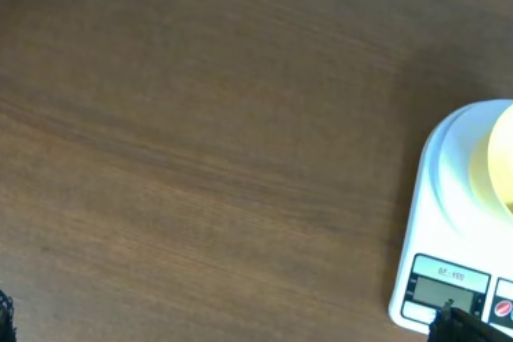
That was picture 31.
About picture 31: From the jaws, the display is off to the right as seen in the photo.
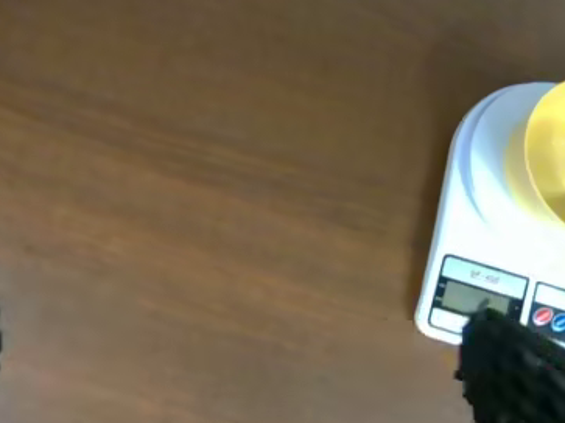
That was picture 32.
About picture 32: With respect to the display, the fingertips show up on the left side of the frame.
